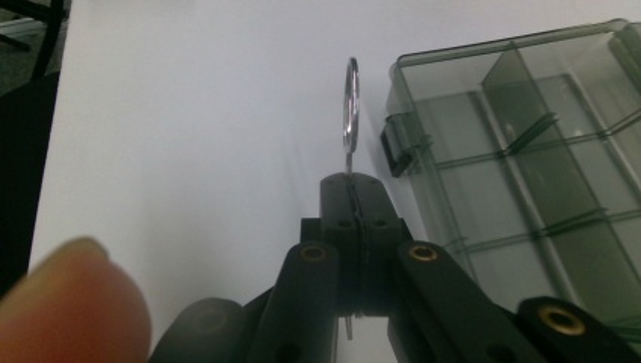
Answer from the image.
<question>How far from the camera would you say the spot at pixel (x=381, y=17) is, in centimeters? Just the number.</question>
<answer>23.1</answer>
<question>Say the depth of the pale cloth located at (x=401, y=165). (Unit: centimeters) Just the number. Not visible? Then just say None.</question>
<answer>None</answer>
